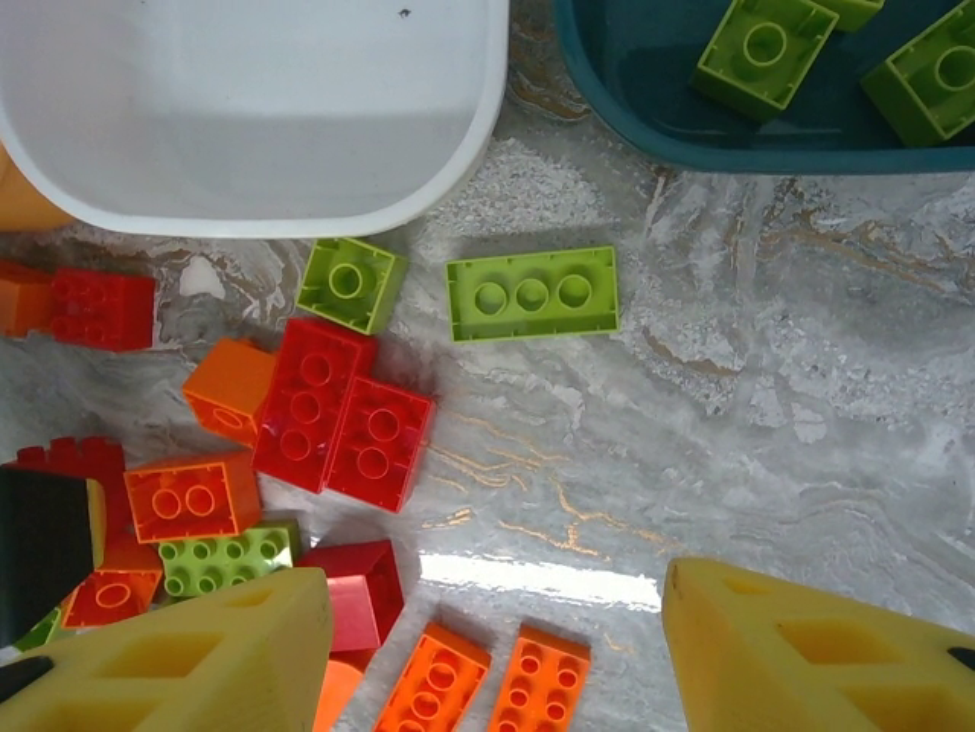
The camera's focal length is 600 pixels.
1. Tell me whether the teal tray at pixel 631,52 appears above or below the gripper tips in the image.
The teal tray at pixel 631,52 appears above the gripper tips in the image.
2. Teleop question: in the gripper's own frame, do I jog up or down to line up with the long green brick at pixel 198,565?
For pointing at the long green brick at pixel 198,565, the required vertical shift in the gripper's frame is down.
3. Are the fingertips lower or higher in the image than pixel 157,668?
In the image, the fingertips appear higher than pixel 157,668.
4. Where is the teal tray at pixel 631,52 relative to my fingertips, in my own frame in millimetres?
51 millimeters to the right, 84 millimeters up and 174 millimeters forward, relative to the hand.
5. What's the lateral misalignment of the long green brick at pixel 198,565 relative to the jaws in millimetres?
Roughly 130 millimeters to the left for the long green brick at pixel 198,565.
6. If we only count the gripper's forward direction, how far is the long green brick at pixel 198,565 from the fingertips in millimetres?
131 millimeters along the approach axis.
